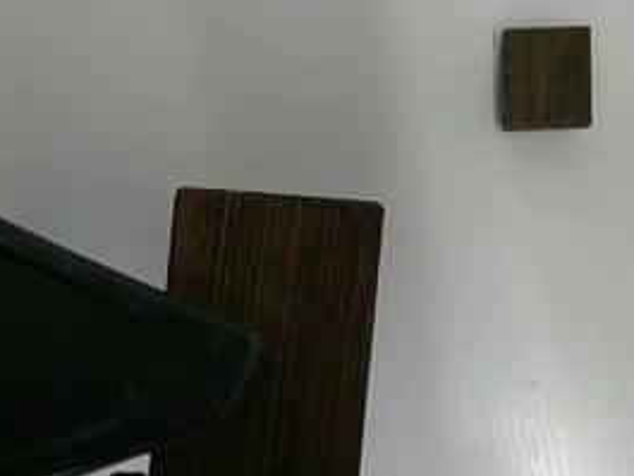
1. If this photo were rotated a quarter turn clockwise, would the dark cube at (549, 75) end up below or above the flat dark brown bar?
below
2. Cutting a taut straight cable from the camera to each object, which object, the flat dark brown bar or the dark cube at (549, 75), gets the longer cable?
the dark cube
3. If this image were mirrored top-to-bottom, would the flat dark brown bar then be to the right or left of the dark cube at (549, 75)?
left
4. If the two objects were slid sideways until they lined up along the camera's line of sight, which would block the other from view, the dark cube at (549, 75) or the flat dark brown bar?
the flat dark brown bar
